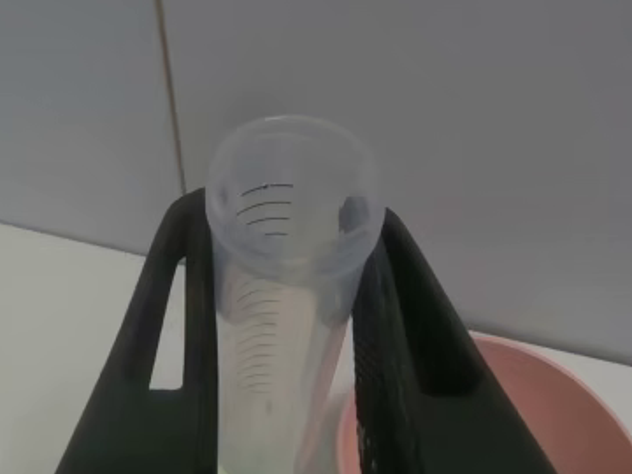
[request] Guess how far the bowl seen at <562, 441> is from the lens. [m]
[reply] 0.338m
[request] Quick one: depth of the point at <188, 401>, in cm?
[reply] 7.7cm
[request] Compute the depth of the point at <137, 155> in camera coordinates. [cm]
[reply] 38.8cm
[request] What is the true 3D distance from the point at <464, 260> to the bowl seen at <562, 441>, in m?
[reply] 0.120m
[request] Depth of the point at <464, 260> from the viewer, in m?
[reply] 0.396m
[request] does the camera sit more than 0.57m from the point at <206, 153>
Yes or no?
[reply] no
